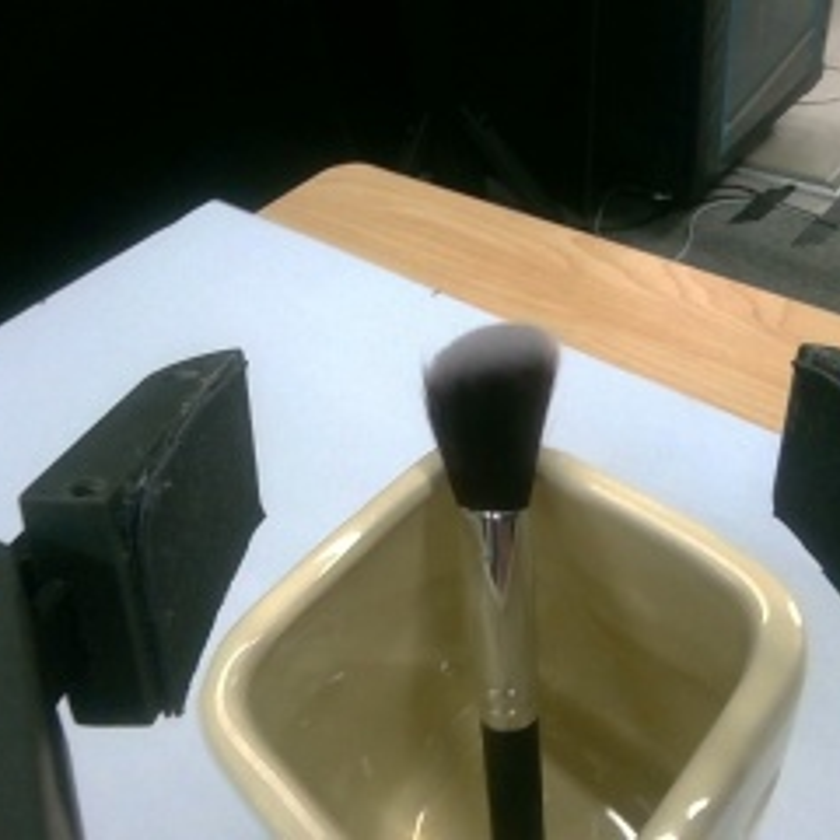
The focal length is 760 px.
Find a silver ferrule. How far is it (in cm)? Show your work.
Location: (505, 631)
Opposite edges: (474, 621), (533, 619)
Apparent span = sqrt((533 - 474)^2 + (621 - 619)^2) = 59 px
Real span ≈ 1.1 cm
Depth = focal length * real span / apparent span = 760 * 1.1 / 59 = 14.2 cm
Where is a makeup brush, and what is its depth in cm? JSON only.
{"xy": [488, 376], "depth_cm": 13.4}
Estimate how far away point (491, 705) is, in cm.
15.0
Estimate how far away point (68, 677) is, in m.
0.072
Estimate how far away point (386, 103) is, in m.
1.420
